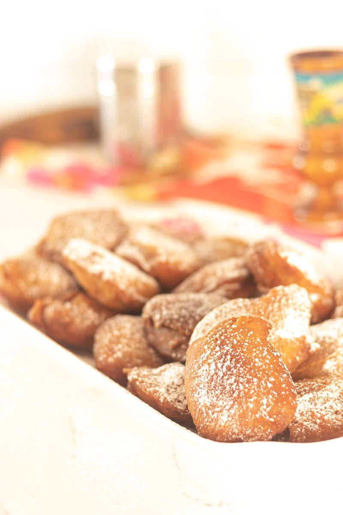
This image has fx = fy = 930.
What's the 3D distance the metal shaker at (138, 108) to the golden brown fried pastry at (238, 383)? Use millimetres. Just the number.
391
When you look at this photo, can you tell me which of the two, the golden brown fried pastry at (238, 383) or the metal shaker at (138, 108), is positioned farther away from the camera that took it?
metal shaker
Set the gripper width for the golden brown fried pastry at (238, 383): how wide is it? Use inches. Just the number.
2.0
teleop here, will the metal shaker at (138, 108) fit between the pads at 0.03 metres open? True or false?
False
